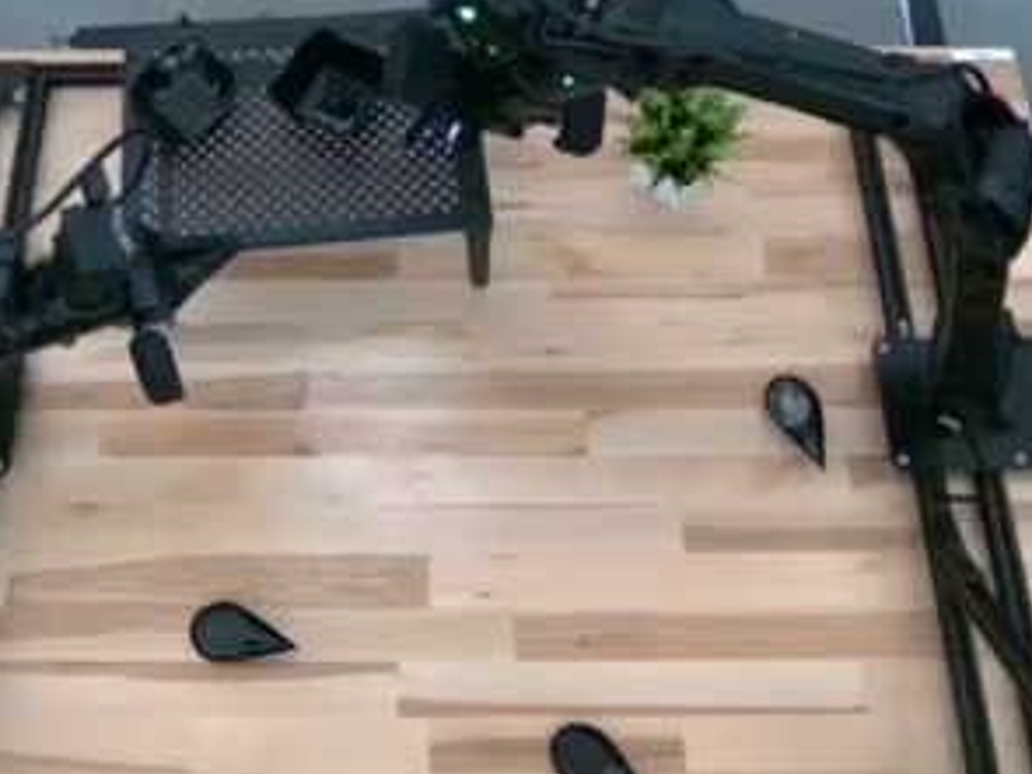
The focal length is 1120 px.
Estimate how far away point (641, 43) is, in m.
0.689
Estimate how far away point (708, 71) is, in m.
0.705
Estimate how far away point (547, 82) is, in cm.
77.4
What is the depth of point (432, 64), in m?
0.822
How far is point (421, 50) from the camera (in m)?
0.819
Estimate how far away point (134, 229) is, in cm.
83.0
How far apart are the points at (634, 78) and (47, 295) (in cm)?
43.3
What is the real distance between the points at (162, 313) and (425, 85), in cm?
25.4
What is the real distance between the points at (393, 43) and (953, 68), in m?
0.380
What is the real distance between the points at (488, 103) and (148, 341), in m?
0.301
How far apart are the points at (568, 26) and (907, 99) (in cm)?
21.1
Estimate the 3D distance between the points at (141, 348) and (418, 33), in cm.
30.1
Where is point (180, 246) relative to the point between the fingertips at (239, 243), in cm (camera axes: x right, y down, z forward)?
-4.1, 0.2, -2.1
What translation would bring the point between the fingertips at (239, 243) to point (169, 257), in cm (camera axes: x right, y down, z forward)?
-5.1, 1.0, -1.1
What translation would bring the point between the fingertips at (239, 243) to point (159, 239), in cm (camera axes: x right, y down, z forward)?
-5.5, -0.3, -2.8
